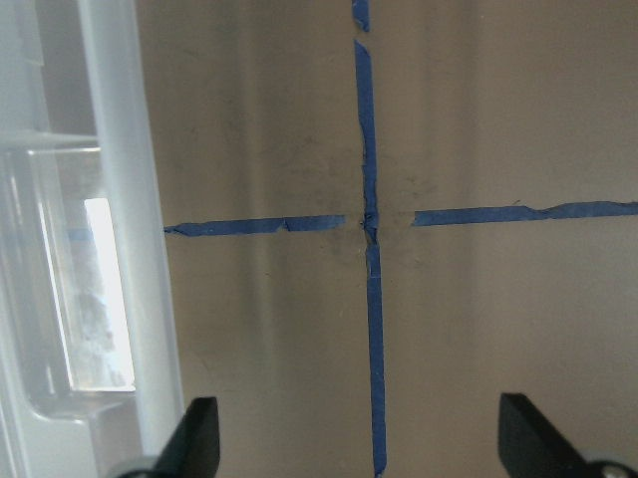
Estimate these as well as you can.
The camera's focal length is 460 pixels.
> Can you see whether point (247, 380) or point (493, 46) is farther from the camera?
Point (247, 380) is deeper.
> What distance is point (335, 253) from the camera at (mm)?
Roughly 317 millimeters from the viewpoint.
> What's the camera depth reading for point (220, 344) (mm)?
Maybe 336 millimeters.
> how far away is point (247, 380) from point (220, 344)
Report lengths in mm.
Around 34 millimeters, point to point.
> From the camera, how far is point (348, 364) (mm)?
334 millimeters or so.
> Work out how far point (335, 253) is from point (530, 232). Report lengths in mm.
Just about 131 millimeters.
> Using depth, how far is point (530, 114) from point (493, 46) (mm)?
Roughly 48 millimeters in a straight line.
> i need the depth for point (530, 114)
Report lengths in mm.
That's 291 millimeters.
